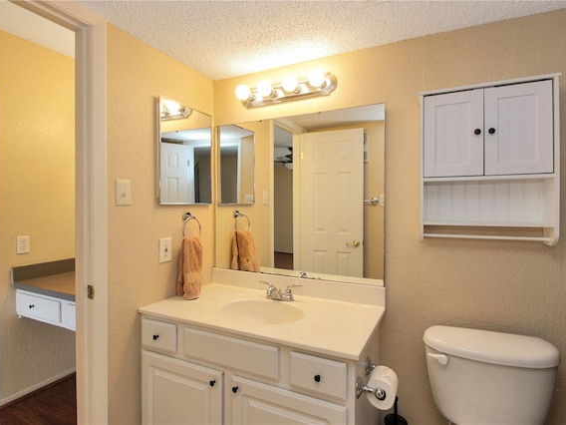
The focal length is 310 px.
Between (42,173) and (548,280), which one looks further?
(42,173)

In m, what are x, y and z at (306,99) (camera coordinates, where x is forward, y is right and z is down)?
(1.79, 0.14, -0.65)

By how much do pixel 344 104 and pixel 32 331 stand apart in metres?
2.50

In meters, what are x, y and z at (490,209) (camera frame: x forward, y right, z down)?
(1.40, 0.96, -0.02)

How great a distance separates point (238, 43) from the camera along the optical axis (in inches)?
63.2

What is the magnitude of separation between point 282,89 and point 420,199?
100 centimetres

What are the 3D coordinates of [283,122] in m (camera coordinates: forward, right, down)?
(1.85, 0.01, -0.53)

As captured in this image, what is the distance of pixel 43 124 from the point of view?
2.18 meters

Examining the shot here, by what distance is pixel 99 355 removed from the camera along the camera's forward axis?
1444 mm

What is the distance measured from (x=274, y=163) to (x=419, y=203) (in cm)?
85

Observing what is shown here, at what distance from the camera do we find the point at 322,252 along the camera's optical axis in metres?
1.76

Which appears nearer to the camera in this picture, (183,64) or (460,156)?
(460,156)

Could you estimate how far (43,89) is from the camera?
2.15m

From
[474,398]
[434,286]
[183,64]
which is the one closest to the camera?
[474,398]

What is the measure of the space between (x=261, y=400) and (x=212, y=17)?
5.44 feet

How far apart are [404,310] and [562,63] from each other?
4.27 feet

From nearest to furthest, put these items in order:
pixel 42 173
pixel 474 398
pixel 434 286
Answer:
pixel 474 398, pixel 434 286, pixel 42 173

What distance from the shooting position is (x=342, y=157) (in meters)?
1.69

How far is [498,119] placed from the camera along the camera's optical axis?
1288 mm

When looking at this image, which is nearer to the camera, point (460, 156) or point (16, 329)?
point (460, 156)

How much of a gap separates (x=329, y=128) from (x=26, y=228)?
206cm

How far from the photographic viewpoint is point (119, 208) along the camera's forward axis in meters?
1.51

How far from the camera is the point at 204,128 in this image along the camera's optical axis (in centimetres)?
200
